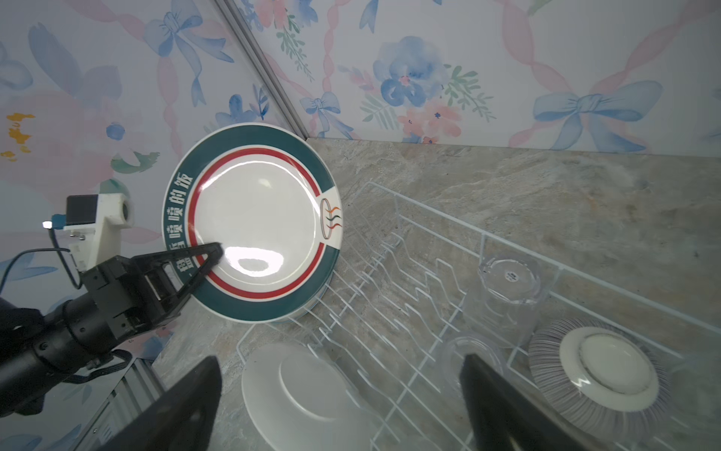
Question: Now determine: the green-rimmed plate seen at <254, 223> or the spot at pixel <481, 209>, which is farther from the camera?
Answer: spot at pixel <481, 209>

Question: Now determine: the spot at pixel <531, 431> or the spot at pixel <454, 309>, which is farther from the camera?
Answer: spot at pixel <454, 309>

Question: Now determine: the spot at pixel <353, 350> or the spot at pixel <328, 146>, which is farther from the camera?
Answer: spot at pixel <328, 146>

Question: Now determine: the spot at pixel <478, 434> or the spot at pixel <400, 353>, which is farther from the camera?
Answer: spot at pixel <400, 353>

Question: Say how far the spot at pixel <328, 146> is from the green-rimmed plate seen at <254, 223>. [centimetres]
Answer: 51.7

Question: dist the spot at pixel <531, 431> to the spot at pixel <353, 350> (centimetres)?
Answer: 38.9

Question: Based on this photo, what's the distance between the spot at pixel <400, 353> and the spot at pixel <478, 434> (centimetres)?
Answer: 32.9

